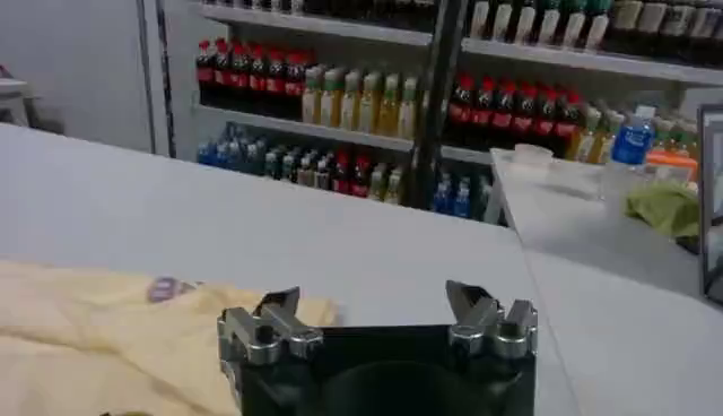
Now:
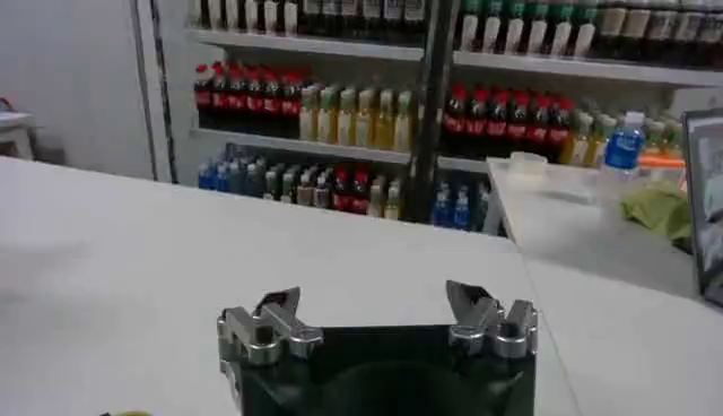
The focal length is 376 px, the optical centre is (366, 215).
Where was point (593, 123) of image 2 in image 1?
[601, 119]
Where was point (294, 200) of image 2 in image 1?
[294, 182]
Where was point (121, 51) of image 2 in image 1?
[122, 23]
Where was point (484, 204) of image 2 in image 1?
[484, 196]
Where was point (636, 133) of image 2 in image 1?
[646, 129]
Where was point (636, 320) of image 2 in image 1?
[637, 318]
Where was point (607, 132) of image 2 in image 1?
[614, 128]
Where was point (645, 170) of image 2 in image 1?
[652, 167]
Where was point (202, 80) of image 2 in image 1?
[205, 57]
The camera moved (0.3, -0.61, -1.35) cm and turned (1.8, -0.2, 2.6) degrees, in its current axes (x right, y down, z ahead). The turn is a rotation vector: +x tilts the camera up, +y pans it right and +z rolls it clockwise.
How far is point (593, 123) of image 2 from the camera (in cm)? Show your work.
Same point in image 1: (601, 119)
Lens distortion: small
With the camera's turn undone = (601, 119) rotated by (-1.8, 0.2, -2.6) degrees = (597, 121)
Disparity in x = 597 - 593 = 4 px, too small to triangulate
Estimated depth ≈ 126.5 cm
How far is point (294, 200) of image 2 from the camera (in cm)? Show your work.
Same point in image 1: (294, 182)
Lens distortion: small
With the camera's turn undone = (294, 182) rotated by (-1.8, 0.2, -2.6) degrees = (294, 197)
Disparity in y = 197 - 200 = -3 px, too small to triangulate
Estimated depth ≈ 152.5 cm
